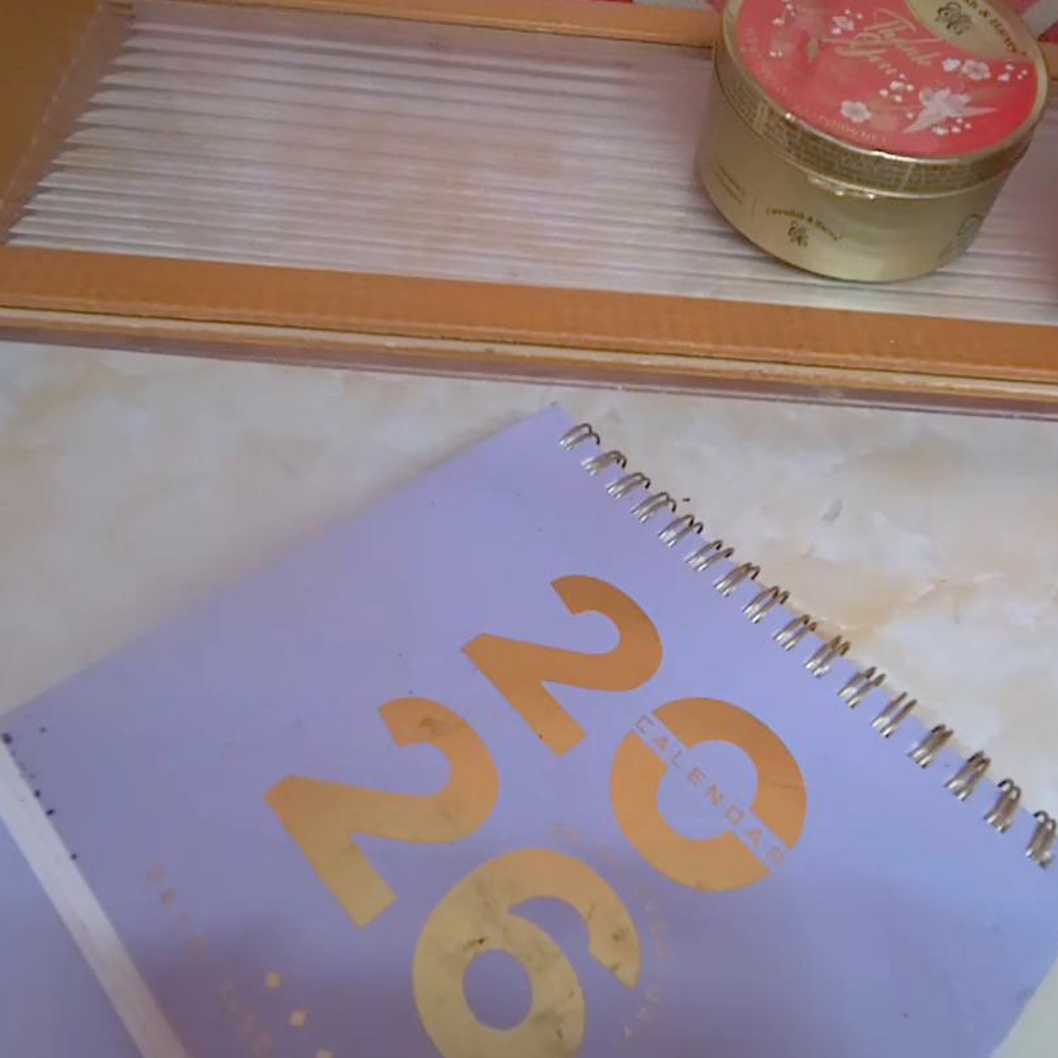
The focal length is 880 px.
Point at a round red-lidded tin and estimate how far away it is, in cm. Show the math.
Location: (879, 75)
Edges: (719, 44), (1002, 185)
Span in pixels = sqrt((1002 - 719)^2 + (185 - 44)^2) = 316 px
Real span: about 8.9 cm
Distance = focal length * real span / span in pixels = 880 * 8.9 / 316 = 24.8 cm
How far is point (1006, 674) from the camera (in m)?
0.197
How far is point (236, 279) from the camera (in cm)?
21.4
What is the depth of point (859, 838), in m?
0.157
